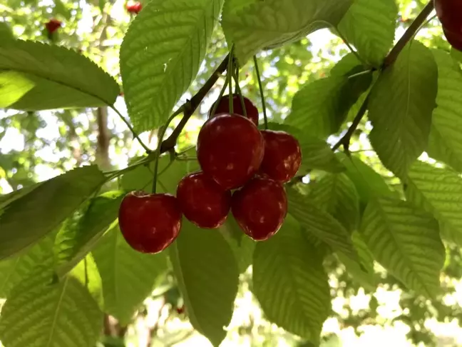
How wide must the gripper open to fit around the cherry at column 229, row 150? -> 2.2 cm
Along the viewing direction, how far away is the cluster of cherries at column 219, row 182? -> 26.5 cm
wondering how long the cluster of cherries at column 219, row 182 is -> 6.8 cm
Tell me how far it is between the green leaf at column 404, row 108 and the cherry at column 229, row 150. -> 7.7 cm
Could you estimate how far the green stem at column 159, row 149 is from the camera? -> 28.6 cm
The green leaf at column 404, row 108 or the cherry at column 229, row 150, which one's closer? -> the cherry
